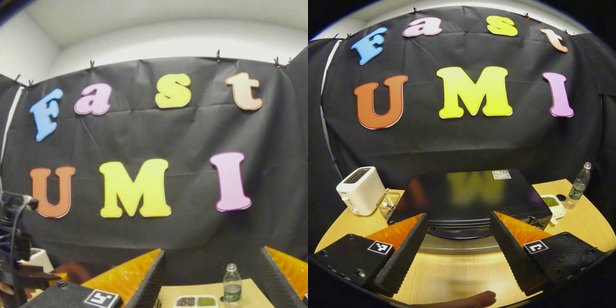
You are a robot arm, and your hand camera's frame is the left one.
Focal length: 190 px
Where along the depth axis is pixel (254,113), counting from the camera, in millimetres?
911 millimetres
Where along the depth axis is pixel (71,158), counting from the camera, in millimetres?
998 millimetres
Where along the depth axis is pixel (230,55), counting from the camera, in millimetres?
1064 millimetres
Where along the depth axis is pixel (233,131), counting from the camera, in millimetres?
908 millimetres
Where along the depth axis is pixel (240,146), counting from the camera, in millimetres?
870 millimetres
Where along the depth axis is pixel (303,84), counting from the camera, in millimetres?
771 millimetres
